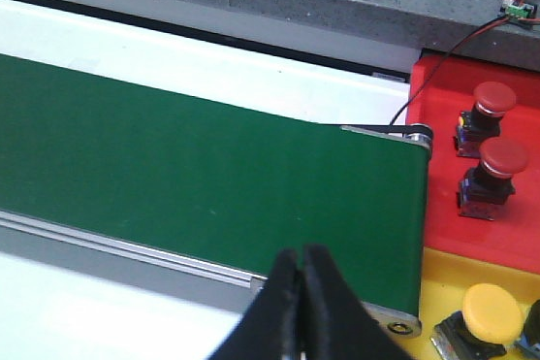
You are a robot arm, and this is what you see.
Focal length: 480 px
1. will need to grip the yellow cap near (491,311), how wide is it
The yellow cap near (491,311) measures 3.6 cm across.
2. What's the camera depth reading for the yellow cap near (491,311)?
In camera coordinates, the yellow cap near (491,311) has a depth of 29.8 cm.
